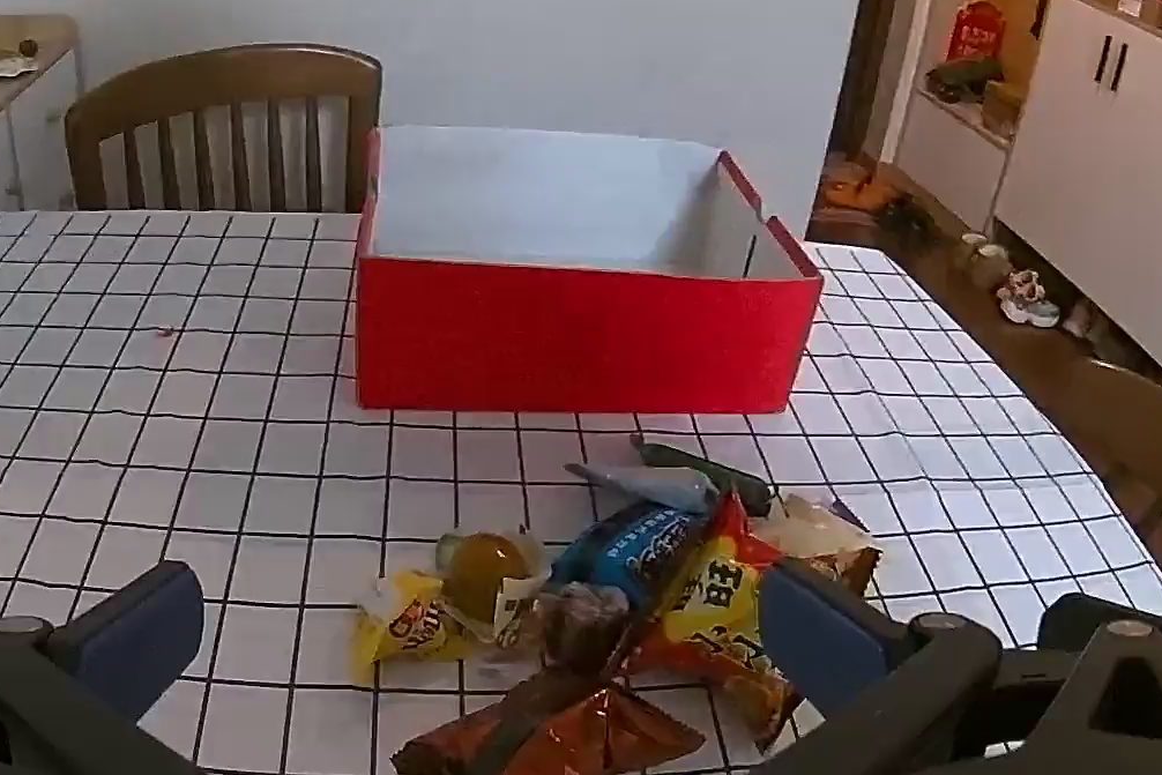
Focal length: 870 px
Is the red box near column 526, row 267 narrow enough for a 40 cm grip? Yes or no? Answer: yes
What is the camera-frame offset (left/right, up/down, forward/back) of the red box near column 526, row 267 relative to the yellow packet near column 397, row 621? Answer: right: 6.3 cm; up: 17.3 cm; forward: 8.4 cm
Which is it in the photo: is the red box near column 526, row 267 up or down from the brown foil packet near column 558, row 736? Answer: up
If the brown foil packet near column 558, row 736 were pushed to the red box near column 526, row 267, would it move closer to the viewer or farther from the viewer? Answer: farther
